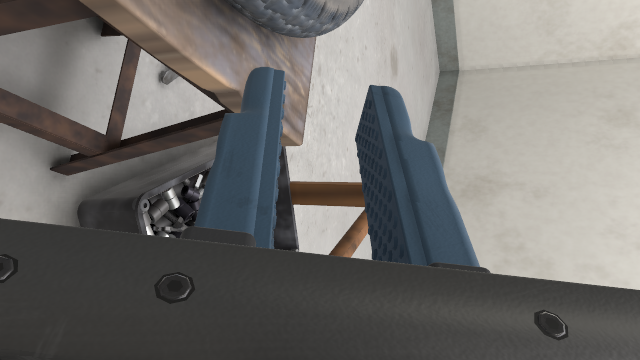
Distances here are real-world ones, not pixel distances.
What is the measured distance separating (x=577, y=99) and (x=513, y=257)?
1095 millimetres

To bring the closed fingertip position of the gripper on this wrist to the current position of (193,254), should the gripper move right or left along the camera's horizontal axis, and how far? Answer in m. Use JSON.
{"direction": "left", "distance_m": 0.017}

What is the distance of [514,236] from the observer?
2047mm

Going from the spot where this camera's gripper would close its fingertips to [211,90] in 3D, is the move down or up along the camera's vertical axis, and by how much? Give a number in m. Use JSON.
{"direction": "up", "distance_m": 0.041}

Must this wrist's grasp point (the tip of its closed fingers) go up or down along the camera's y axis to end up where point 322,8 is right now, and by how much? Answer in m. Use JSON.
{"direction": "up", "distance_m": 0.097}

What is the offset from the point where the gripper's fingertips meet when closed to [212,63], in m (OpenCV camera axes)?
(-0.072, -0.053, 0.166)

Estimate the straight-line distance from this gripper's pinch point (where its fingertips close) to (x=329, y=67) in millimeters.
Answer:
1193

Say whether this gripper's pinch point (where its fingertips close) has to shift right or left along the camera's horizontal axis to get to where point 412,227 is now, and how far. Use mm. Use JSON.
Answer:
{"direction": "right", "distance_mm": 18}

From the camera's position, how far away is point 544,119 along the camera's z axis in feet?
8.211

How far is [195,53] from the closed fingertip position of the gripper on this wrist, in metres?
0.178

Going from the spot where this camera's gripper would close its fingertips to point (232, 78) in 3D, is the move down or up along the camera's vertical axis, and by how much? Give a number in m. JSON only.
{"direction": "up", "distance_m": 0.048}

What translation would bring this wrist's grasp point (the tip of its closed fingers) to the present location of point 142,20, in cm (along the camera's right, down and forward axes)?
(-9.7, -6.3, 10.9)

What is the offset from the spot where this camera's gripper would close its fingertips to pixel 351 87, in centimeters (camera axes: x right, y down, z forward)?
(9.7, -26.2, 133.0)

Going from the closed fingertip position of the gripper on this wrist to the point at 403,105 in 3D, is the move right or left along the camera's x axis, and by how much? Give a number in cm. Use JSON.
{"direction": "right", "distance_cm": 2.4}

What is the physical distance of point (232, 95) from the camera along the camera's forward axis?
1.163 feet

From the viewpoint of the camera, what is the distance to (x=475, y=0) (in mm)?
2677

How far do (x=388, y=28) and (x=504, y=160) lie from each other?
953 millimetres

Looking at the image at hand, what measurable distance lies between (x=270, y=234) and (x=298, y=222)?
105.6 cm

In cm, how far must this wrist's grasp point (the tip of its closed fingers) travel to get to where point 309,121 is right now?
104.8

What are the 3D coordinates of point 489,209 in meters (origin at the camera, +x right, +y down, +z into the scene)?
(0.772, 0.134, 2.184)
